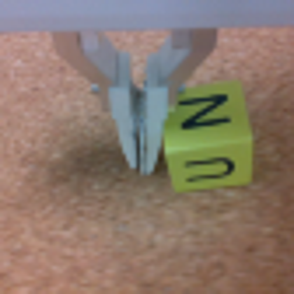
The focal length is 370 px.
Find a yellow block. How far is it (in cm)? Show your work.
Pixel: (208, 134)
Opposite edges: (167, 141), (250, 131)
Apparent size = sqrt((250 - 167)^2 + (141 - 131)^2) = 84 px
True size: about 3.3 cm
Depth = focal length * true size / apparent size = 370 * 3.3 / 84 = 14.5 cm
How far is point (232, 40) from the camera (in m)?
0.230
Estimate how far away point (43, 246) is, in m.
0.171
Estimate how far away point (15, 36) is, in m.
0.278
